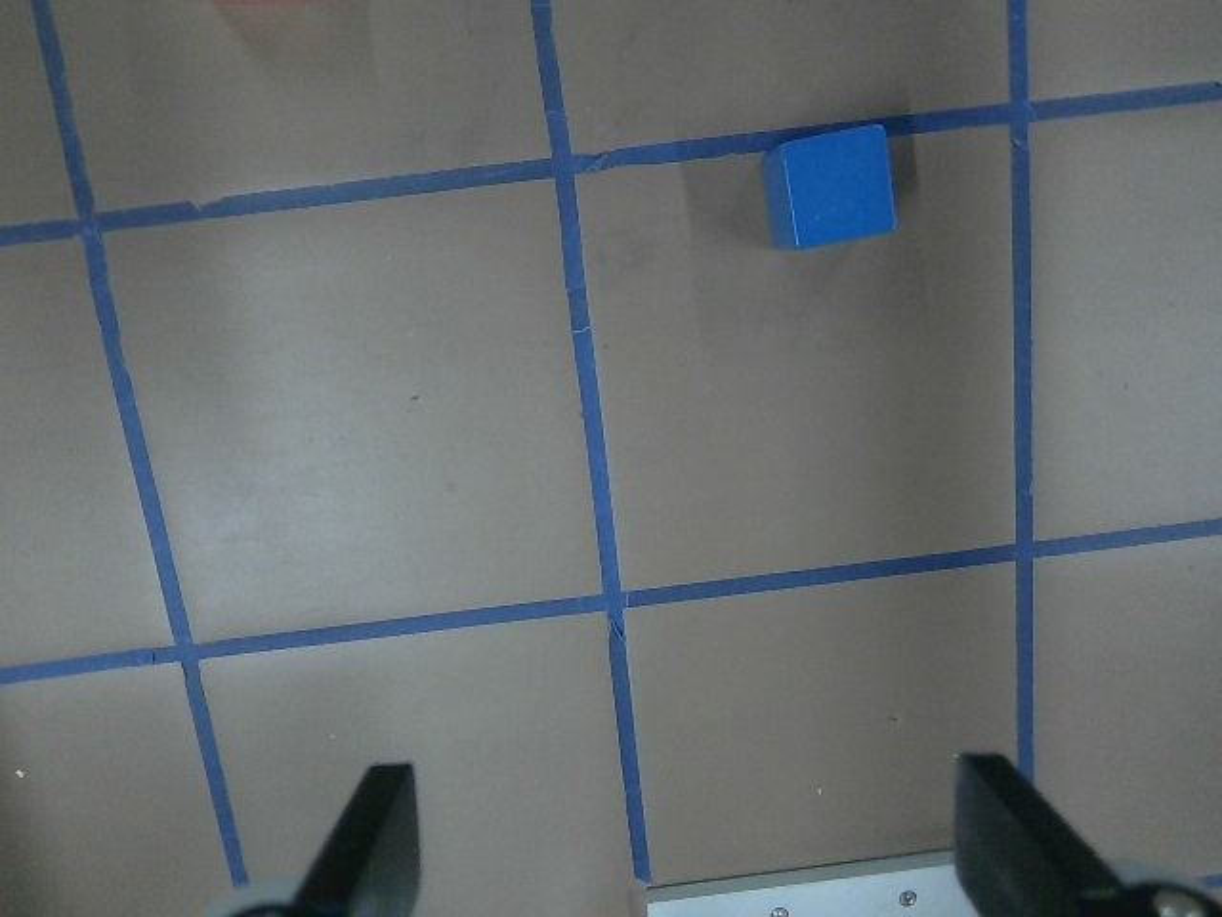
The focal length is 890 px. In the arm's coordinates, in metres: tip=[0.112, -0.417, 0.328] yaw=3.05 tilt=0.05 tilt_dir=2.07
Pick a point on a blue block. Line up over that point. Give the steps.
Blue block: at (829, 180)
Spot straight below the gripper: (620, 470)
Gap right in the picture: about 0.098 m
Gap up in the picture: about 0.145 m
Picture right, in the arm's axes = (cos(yaw), sin(yaw)) = (cos(3.05), sin(3.05)) = (-0.996, 0.091)
Picture up, in the arm's axes = (-sin(yaw), cos(yaw)) = (-0.091, -0.996)
Move = gap right * picture right + gap up * picture up = 0.098 * (-0.996, 0.091) + 0.145 * (-0.091, -0.996) = (-0.111, -0.136) m
New position = tip + move = (0.112, -0.417) + (-0.111, -0.136) = (0.001, -0.553) m
Length of the move = sqrt((-0.111)^2 + (-0.136)^2) = 0.176 m
Lined up to begin with (within 0.02 m)? 0.176 >= 0.02, so no
